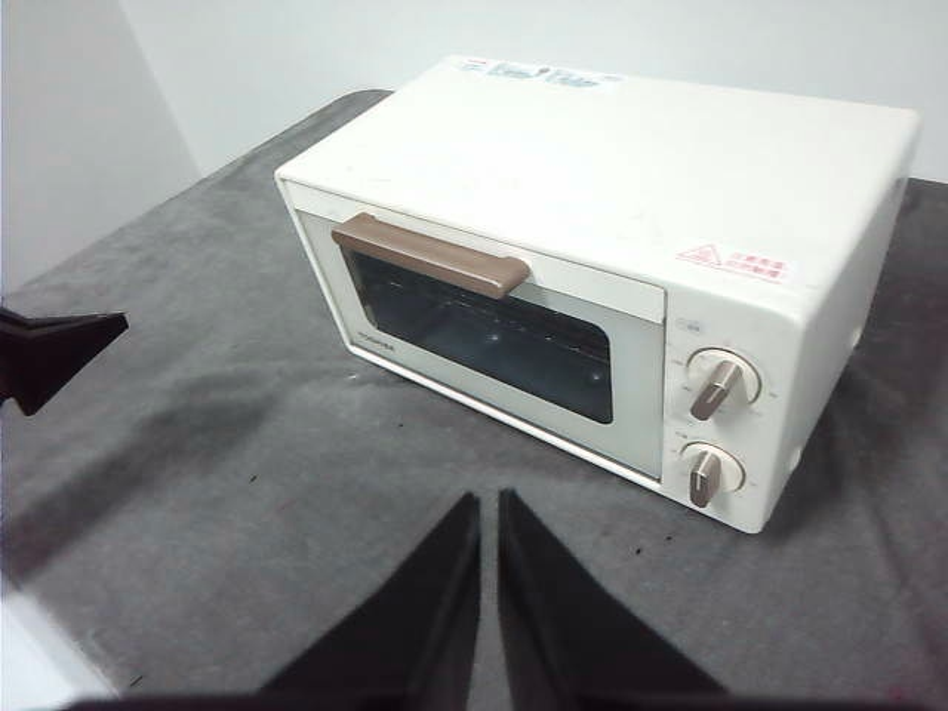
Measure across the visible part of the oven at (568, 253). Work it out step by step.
Physical size ≈ 26.4 cm
Opposite edges: (494, 418), (647, 81)
Size in the image = sqrt((647 - 494)^2 + (418 - 81)^2) = 370 px
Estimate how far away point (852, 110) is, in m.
0.40
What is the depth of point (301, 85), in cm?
110.3
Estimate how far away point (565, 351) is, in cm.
41.2
